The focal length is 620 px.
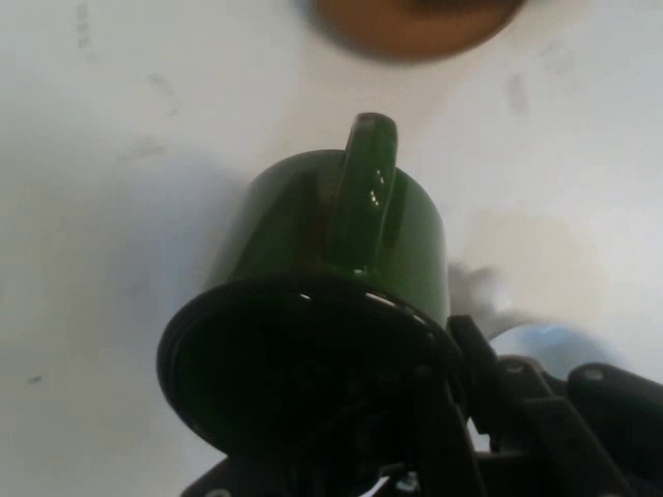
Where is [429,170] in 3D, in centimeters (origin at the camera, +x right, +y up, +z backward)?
(5.9, 4.7, -38.1)

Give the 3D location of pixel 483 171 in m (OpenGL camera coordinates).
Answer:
(0.091, 0.046, -0.379)

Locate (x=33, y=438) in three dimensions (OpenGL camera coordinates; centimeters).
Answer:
(-19.2, -12.3, -40.7)

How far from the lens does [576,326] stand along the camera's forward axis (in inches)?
15.00

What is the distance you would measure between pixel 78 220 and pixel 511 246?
0.268 metres

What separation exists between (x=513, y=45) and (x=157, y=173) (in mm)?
228

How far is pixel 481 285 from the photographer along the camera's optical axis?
383 mm

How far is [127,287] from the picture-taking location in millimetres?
396

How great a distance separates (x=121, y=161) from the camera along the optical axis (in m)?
0.391

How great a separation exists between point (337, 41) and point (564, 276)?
19.7 centimetres

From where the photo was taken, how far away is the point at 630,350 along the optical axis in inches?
14.96

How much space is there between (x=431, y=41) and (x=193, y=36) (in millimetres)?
144

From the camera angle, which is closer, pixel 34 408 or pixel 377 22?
pixel 377 22

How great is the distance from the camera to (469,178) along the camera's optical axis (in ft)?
1.245

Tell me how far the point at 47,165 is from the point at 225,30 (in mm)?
139

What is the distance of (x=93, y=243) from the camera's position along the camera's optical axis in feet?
1.298

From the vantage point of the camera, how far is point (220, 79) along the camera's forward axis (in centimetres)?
38.4

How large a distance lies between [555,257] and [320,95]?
172 millimetres

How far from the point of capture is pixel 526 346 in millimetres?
380
